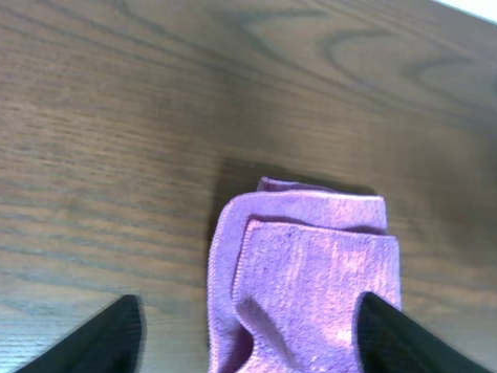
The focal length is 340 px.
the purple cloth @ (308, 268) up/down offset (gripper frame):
0.096 meters down
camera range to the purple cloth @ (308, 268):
0.259 meters
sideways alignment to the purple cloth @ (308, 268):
0.051 meters right
